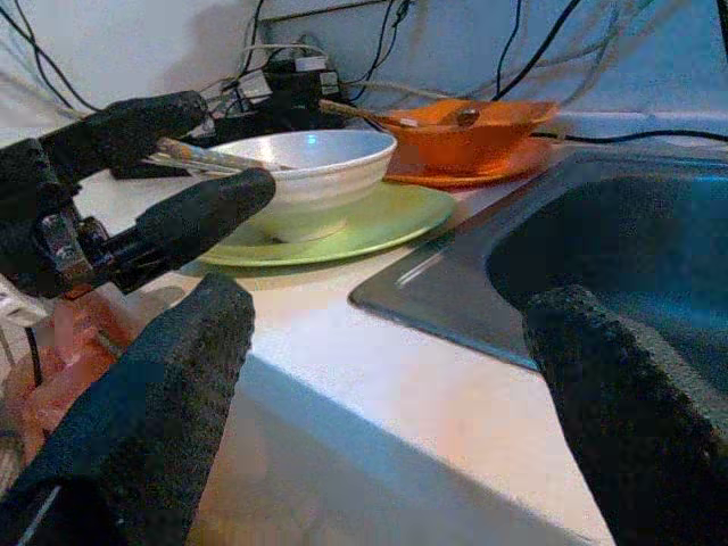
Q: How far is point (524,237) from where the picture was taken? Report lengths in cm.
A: Maybe 37.3 cm.
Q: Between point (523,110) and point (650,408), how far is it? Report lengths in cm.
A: About 52.2 cm apart.
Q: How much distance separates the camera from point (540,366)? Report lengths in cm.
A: Looks like 9.6 cm.
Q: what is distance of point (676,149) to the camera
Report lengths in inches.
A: Around 19.6 in.
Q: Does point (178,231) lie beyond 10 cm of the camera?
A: Yes
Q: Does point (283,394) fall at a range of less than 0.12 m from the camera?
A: No
